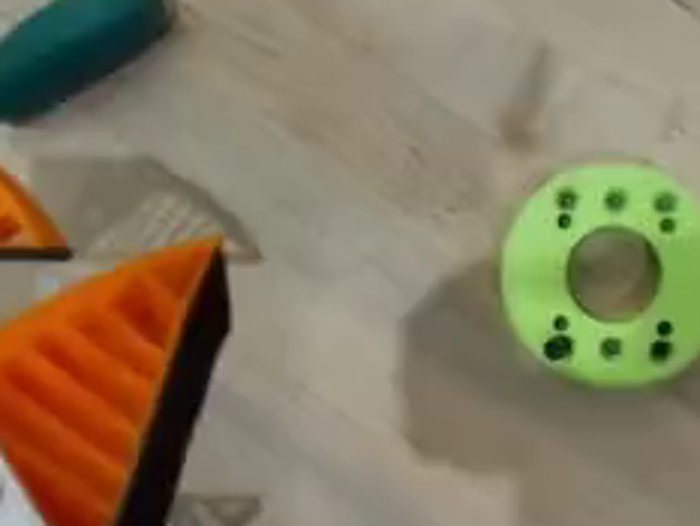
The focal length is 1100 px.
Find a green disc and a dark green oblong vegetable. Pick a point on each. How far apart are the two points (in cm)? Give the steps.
Green disc: at (608, 281), depth: about 42.8 cm
Dark green oblong vegetable: at (76, 43), depth: about 40.9 cm
Difference across the image: about 22.0 cm
Depth difference = 42.8 - 40.9 = 1.9 cm
Straight-line distance = sqrt(difference across the image^2 + depth difference^2) = sqrt(22.0^2 + 1.9^2) = 22.1 cm
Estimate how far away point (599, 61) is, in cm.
43.4
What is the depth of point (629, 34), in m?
0.433
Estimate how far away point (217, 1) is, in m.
0.444
